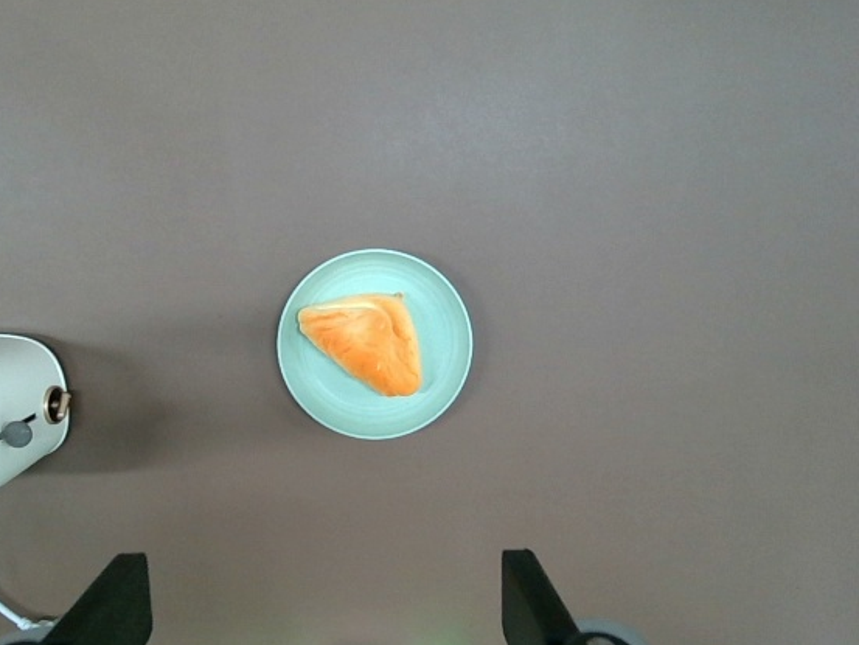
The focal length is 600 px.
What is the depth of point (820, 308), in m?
0.62
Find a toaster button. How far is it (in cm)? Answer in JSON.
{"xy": [17, 431], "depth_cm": 51.8}
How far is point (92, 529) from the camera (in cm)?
68.2
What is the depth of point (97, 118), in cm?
58.7
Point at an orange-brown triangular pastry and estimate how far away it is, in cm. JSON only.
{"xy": [365, 342], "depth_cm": 58.5}
